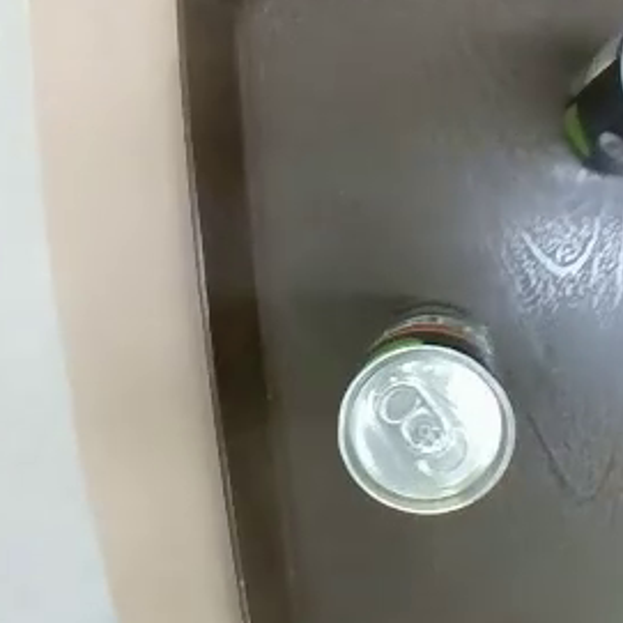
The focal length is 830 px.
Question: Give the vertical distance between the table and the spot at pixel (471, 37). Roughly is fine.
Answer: ~0 centimeters

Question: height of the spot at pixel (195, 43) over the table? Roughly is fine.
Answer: ~2 centimeters

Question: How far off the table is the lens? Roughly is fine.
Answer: ~36 centimeters

